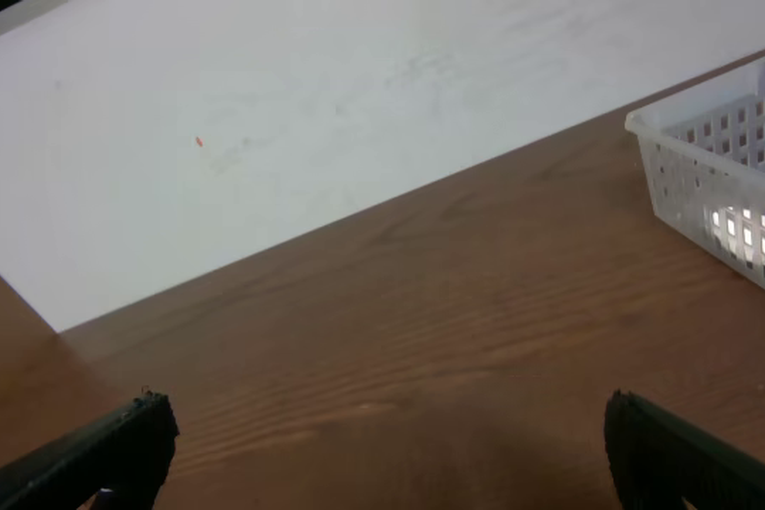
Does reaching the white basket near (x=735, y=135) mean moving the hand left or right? Right
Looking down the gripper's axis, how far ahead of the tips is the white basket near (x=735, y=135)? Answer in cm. 29.1 cm
